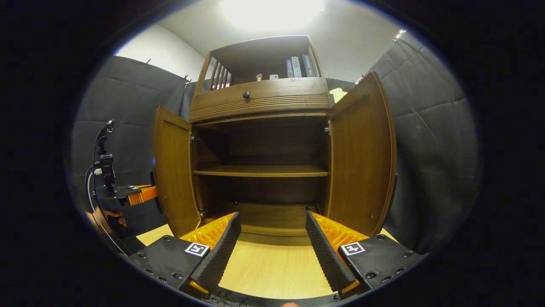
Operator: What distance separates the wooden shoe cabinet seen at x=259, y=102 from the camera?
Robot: Approx. 446 mm
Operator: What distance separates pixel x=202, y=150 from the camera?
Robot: Approx. 587 mm
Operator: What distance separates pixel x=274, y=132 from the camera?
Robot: Approx. 800 mm
